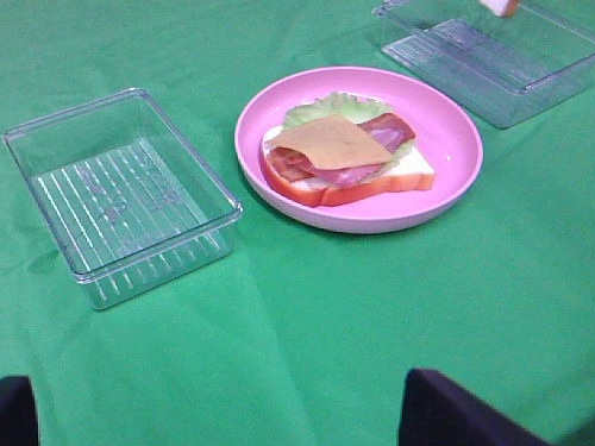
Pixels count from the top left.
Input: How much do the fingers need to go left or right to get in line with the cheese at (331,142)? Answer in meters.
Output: About 0.105 m right, I think.
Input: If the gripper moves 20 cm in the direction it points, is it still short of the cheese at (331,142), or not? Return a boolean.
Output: True
